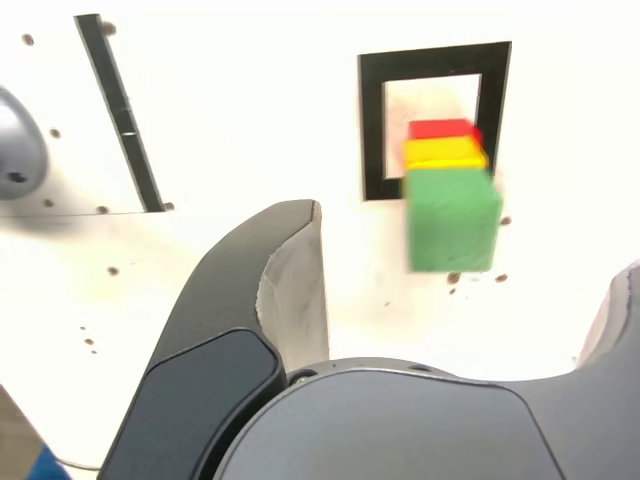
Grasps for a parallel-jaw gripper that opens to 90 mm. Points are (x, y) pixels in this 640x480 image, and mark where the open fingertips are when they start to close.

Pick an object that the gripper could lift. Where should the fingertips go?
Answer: [[381, 202], [504, 206]]

